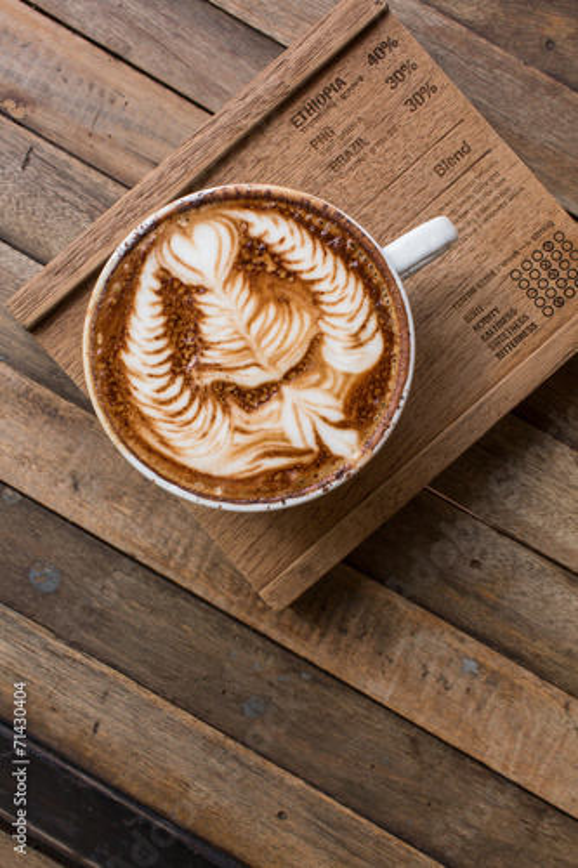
How far is the cup handle at pixel (420, 245) to the white ceramic cup at pixel (389, 254)? Report lengths in cm.
1.0 centimetres
Depth comparison between the white ceramic cup at pixel (389, 254) and the surface at (21, 523): which is farther?
the surface at (21, 523)
Not the pixel distance, the real one: how far is the surface at (356, 72) from the cup of coffee at pixel (254, 344)? Report lengths in cm.
11.0 centimetres
